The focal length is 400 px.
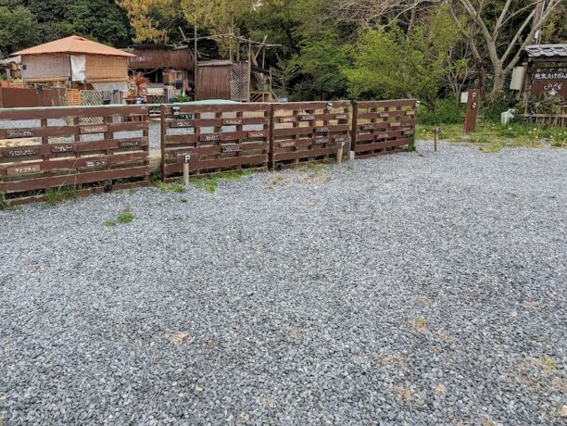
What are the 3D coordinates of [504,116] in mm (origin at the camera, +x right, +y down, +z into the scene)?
(5701, -2646, 11148)

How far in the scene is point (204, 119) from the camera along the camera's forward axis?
212 inches

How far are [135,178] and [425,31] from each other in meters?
9.94

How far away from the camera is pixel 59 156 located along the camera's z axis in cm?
427

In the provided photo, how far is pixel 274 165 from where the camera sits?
626 cm

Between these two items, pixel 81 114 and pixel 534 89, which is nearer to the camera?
pixel 81 114

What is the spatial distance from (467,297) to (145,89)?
14.4 m

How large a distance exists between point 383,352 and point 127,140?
3.87 metres

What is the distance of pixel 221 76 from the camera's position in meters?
14.3

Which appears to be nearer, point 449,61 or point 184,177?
point 184,177

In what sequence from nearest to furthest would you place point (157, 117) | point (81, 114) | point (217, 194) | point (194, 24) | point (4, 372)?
point (4, 372), point (81, 114), point (217, 194), point (157, 117), point (194, 24)

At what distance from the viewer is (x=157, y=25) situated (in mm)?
21499

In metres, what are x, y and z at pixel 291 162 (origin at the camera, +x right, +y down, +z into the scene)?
(0.09, -0.85, 6.47)

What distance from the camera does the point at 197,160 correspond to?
17.9ft

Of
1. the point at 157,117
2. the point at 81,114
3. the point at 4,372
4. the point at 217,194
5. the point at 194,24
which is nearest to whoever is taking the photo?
the point at 4,372

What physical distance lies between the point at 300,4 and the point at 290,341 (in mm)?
18116

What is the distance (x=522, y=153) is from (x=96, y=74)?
12558 mm

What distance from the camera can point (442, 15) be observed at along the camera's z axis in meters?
10.6

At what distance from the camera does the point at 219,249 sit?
3501 mm

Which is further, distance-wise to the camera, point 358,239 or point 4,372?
point 358,239

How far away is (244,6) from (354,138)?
13323 mm

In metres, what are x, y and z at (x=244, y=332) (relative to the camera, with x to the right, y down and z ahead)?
(-0.25, 0.68, 2.44)

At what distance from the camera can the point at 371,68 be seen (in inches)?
430
